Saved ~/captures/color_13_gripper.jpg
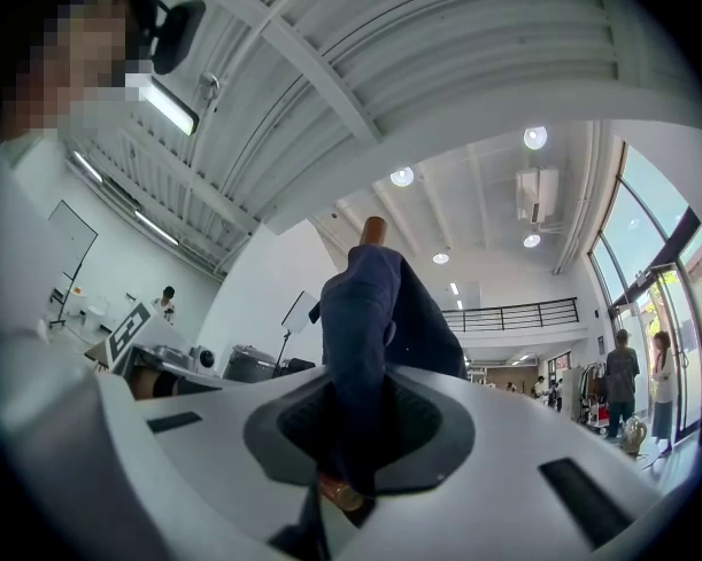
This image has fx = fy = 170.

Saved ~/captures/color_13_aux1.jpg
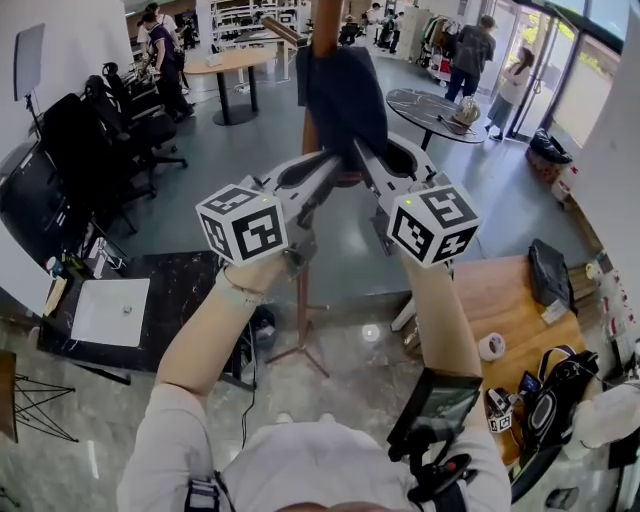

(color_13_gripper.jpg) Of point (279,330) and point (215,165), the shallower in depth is point (215,165).
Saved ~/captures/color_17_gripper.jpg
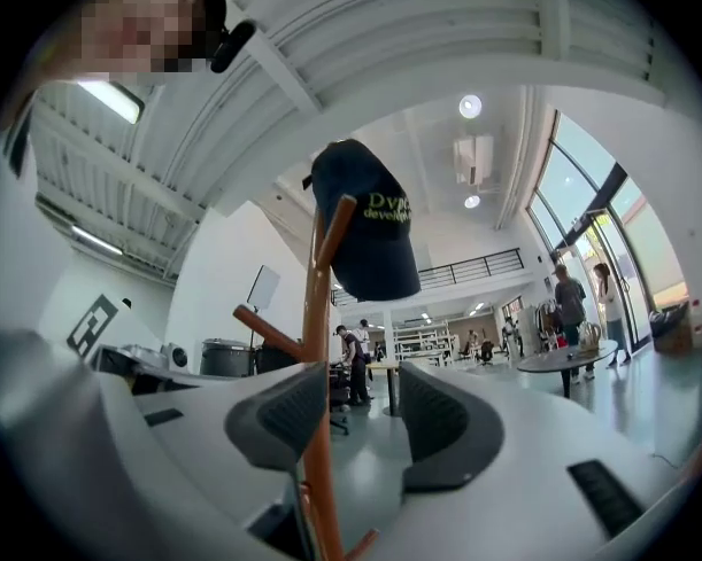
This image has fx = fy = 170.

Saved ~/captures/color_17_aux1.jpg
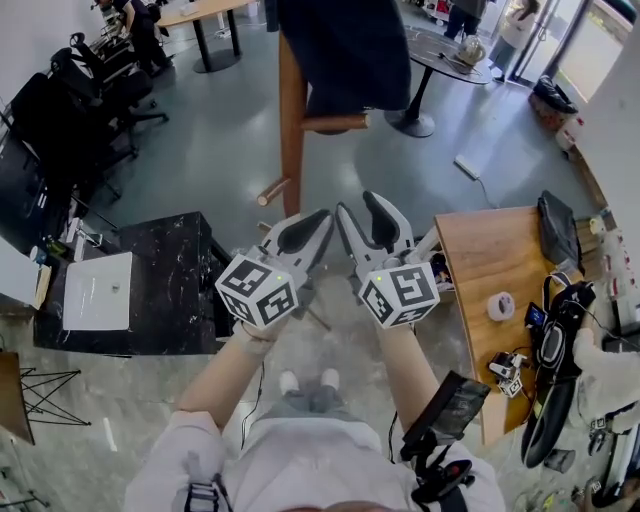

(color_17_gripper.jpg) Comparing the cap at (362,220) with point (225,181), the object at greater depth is point (225,181).
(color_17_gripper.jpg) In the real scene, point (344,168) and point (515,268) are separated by 6.01 m, point to point.
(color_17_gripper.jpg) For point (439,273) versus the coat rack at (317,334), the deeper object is point (439,273).
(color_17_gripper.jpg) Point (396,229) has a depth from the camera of 0.20 m.
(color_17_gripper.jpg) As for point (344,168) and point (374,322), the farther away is point (374,322).
